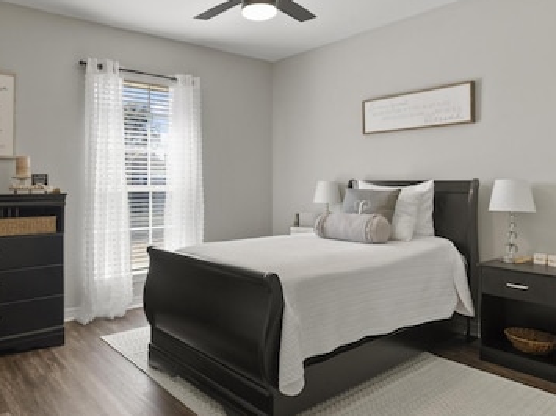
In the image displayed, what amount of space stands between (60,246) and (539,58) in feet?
11.7

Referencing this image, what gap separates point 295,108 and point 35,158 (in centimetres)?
272

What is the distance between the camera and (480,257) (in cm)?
360

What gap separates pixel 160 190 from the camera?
4.30 m

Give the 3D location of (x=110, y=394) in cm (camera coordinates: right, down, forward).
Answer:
(-93, 102, 251)

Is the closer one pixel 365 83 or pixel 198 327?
pixel 198 327

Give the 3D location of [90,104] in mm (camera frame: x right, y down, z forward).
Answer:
(-1595, -880, 3661)

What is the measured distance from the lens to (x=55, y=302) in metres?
3.14

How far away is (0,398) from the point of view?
7.85 feet

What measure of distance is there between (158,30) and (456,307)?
10.9ft

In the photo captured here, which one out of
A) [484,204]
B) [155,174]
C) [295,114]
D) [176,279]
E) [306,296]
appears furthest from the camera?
[295,114]

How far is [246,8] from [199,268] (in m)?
1.48

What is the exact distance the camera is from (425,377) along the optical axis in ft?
9.61

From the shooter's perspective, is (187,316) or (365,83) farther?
(365,83)

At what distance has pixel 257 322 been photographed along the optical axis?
2.17m

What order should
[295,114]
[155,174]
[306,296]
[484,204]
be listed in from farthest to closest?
[295,114] → [155,174] → [484,204] → [306,296]

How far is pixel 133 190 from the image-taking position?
13.5 feet

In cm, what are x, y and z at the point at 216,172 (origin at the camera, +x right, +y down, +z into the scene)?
(-66, -38, 478)

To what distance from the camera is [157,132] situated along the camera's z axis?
4.24 m

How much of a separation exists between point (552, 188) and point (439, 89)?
3.53 feet

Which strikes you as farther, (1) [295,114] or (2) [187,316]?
(1) [295,114]

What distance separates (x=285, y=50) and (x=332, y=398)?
11.5 ft

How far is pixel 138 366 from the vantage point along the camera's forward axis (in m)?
2.87
